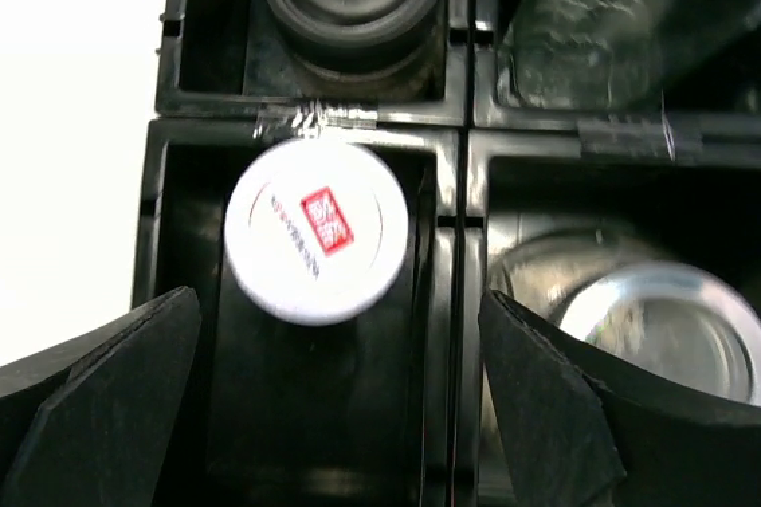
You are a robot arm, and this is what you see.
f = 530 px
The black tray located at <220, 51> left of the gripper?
Yes

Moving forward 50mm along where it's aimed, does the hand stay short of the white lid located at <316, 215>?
No

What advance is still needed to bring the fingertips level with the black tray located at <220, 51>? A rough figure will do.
About 14cm

